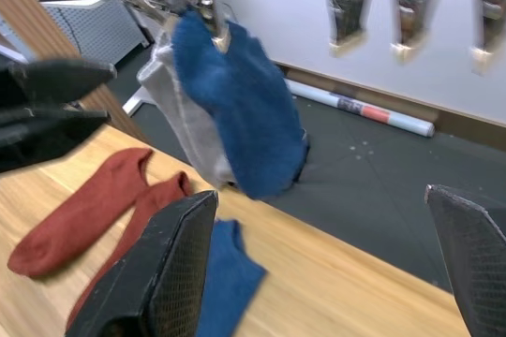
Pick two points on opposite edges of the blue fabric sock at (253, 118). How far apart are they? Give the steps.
Actual span: about 16.8 cm
Edges: (192, 12), (291, 183)
Span in pixels = sqrt((291 - 192)^2 + (183 - 12)^2) = 198 px
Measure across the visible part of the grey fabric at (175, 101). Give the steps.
Actual span: about 15.1 cm
Edges: (151, 54), (218, 186)
Span in pixels = sqrt((218 - 151)^2 + (186 - 54)^2) = 148 px
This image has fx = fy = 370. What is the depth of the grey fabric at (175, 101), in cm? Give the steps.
Depth = focal length * actual span / span in pixels = 370 * 15.1 / 148 = 37.8 cm
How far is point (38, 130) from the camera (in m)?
0.177
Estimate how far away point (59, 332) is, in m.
0.342
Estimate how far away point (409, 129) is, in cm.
118.4
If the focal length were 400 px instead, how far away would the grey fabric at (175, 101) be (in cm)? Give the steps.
Depth = focal length * actual span / span in pixels = 400 * 15.1 / 148 = 40.8 cm
